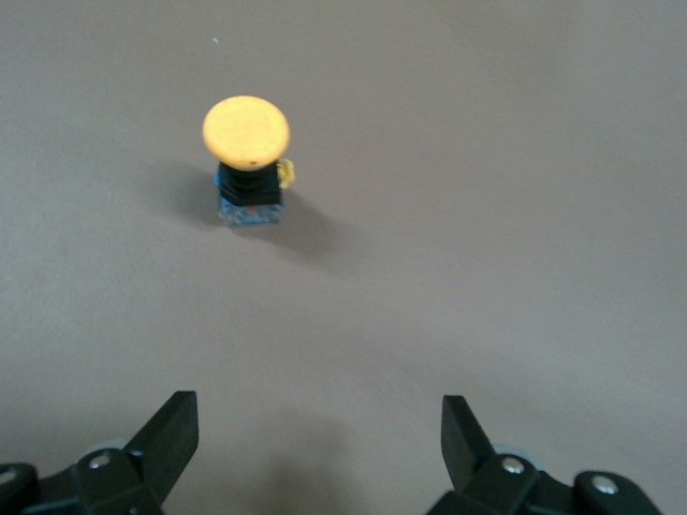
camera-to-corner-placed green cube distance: not visible
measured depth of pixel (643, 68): 14.3 inches
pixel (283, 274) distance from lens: 9.7 inches
